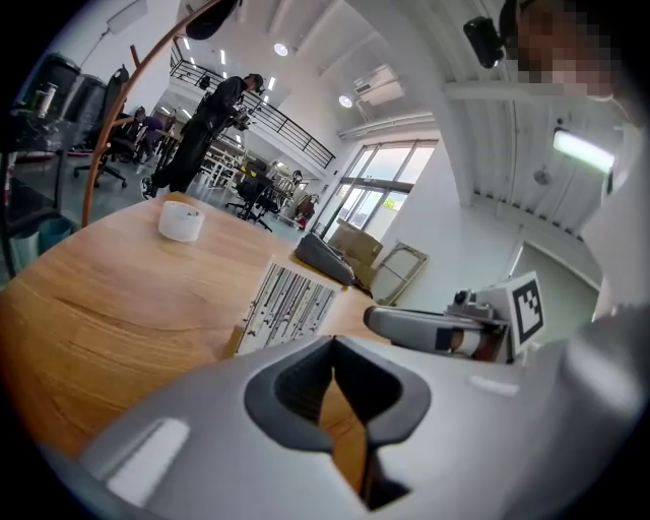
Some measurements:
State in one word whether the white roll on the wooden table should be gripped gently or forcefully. Gently
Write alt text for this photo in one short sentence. A wide-angle view past a gripper shows a wooden table with a white roll and a striped item in a bright, high-ceilinged workspace.
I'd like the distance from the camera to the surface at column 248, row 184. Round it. ~2.3 m
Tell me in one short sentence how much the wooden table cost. I can't tell what the table cost from a photo.
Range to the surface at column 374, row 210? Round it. ~3.9 m
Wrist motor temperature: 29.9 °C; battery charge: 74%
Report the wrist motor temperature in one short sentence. The wrist motor temperature is 29.9 °C.
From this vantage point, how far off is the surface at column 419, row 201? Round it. ~2.8 m
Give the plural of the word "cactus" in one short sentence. The plural of "cactus" is "cacti" or "cactuses".
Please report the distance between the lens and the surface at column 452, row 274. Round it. ~2.1 m
